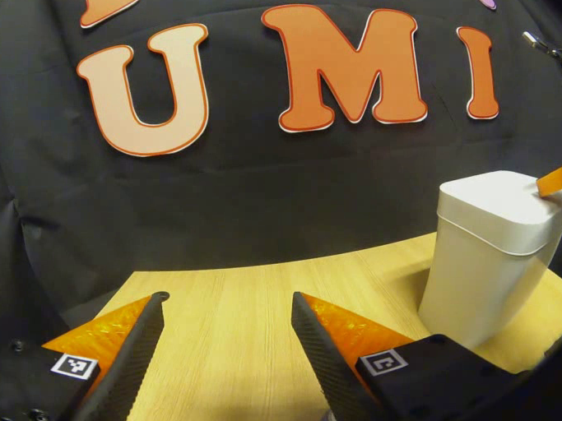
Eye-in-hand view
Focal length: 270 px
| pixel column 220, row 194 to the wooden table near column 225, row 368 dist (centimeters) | 41 |
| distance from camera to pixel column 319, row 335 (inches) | 4 |
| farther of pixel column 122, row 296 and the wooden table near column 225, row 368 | pixel column 122, row 296 |
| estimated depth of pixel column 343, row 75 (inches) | 18 |
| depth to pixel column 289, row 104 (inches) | 19 |
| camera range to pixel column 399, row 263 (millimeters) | 601 |
